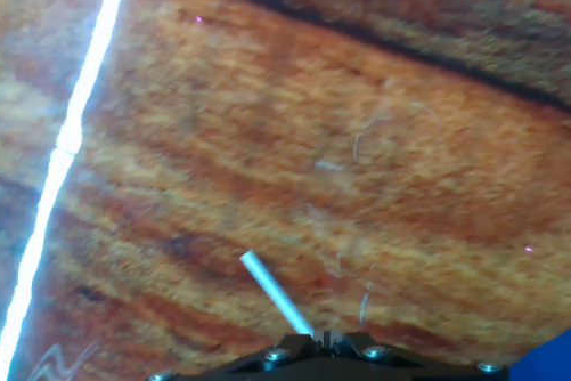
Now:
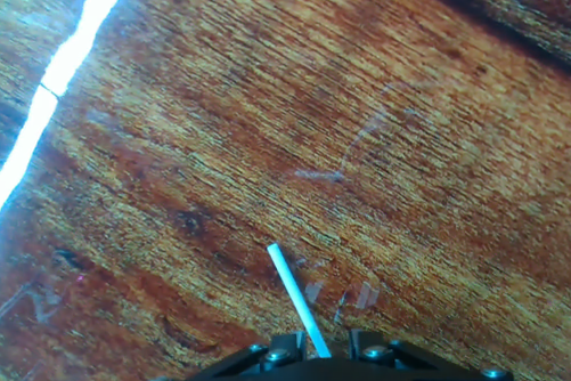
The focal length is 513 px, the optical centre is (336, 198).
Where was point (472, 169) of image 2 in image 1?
[394, 160]
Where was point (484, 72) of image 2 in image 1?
[385, 81]
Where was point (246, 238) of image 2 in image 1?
[225, 252]
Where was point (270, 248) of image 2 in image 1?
[245, 256]
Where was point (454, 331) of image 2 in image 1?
[411, 297]
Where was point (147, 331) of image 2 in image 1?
[161, 343]
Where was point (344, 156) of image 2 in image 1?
[290, 169]
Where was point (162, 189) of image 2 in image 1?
[149, 224]
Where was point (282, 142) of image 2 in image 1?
[236, 167]
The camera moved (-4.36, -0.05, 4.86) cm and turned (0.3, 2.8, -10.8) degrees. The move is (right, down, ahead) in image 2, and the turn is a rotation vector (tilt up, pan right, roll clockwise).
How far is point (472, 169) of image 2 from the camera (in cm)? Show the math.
Match in image 1: (394, 160)
Lens distortion: small
Without the rotation = (394, 160) rotated by (-0.3, -2.8, 10.8) degrees = (375, 172)
Disparity in x = 375 - 472 = -97 px
Pixels from centre = 375 - 336 = 39 px
Depth = (focal length * move right - pixels from centre * move ahead) / disparity = (513 * (-4.36) - 39 * 4.86) / (-97) = (-2236.68 - 189.54) / (-97) = -2426.22 / (-97) = 25.0 cm
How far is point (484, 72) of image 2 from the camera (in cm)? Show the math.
Match in image 1: (385, 81)
Lens distortion: small
Without the rotation = (385, 81) rotated by (-0.3, -2.8, 10.8) degrees = (381, 93)
Disparity in x = 381 - 484 = -103 px
Pixels from centre = 381 - 336 = 45 px
Depth = (focal length * move right - pixels from centre * move ahead) / disparity = (513 * (-4.36) - 45 * 4.86) / (-103) = (-2236.68 - 218.7) / (-103) = -2455.38 / (-103) = 23.8 cm
